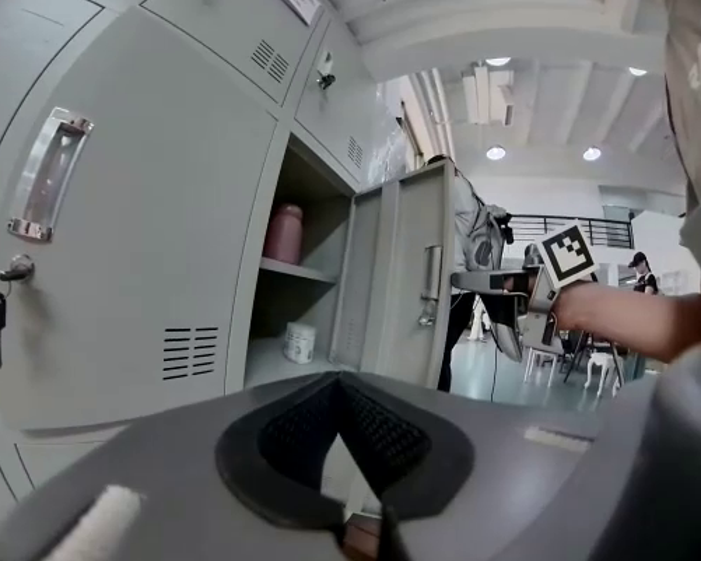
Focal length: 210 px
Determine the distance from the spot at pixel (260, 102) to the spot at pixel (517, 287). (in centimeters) 44.1 centimeters or so.
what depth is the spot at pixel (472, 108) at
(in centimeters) It's 371.6 centimeters away.
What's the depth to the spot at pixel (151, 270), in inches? Somewhere near 6.2 inches.
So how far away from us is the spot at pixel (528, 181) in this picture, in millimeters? Looks like 4782 millimeters.
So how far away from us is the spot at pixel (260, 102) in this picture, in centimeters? Around 23.8 centimeters.
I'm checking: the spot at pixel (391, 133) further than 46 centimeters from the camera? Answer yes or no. yes
